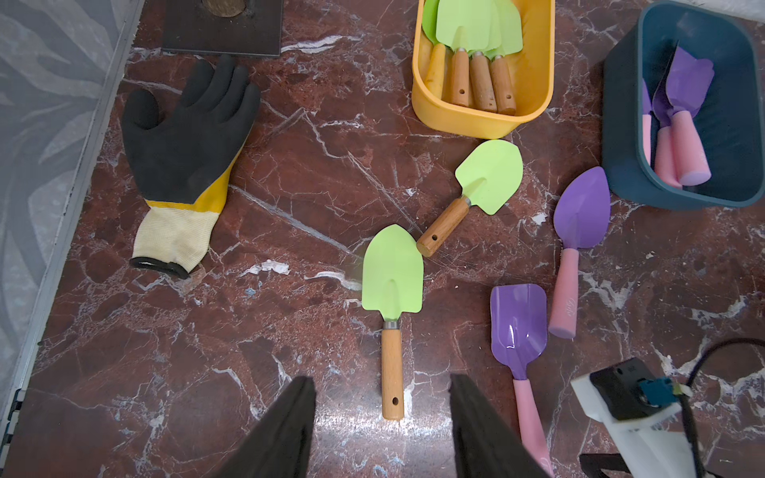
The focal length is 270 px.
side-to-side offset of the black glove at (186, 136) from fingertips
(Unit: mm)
left by 208 millimeters
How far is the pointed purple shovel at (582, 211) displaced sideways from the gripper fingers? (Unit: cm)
right by 26.5 centimeters
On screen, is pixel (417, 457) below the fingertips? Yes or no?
yes
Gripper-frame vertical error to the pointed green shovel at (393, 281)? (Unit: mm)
down by 99 millimeters
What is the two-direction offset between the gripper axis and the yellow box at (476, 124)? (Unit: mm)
right by 112 millimeters, up by 58 millimeters
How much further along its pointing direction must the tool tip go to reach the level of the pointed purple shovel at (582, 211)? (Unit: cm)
26.6 centimeters
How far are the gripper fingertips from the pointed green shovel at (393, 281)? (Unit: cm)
22.3 centimeters
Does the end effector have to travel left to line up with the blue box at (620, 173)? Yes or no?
no
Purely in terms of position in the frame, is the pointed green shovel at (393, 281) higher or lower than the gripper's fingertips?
higher
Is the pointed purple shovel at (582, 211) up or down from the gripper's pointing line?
down
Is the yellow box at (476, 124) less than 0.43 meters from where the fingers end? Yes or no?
yes
